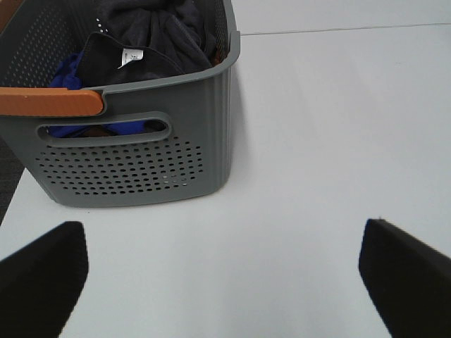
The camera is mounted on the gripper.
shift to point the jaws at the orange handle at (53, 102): Left: 13.4 centimetres, up: 1.1 centimetres.
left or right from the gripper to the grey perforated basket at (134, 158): Left.
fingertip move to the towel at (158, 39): Left: 8.9 centimetres, up: 4.8 centimetres, forward: 43.5 centimetres.
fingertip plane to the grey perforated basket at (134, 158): 23.1 centimetres.
